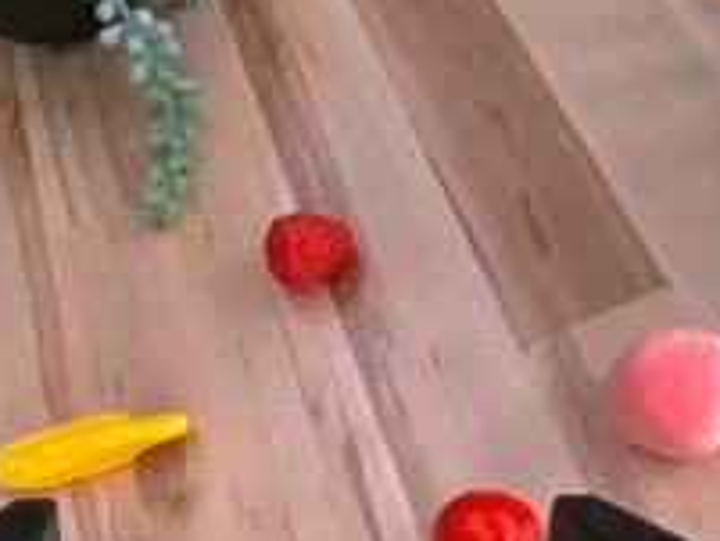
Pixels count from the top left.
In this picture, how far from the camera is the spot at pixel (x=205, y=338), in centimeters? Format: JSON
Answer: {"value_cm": 36.1}
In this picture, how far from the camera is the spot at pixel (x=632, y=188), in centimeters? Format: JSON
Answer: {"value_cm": 35.0}
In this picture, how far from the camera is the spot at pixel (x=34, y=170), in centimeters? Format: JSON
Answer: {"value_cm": 42.6}
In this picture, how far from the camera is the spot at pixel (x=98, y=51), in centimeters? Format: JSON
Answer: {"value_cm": 45.3}
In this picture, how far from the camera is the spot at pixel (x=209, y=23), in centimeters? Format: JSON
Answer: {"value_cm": 44.4}
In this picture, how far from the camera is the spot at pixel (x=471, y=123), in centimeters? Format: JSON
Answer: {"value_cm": 38.0}
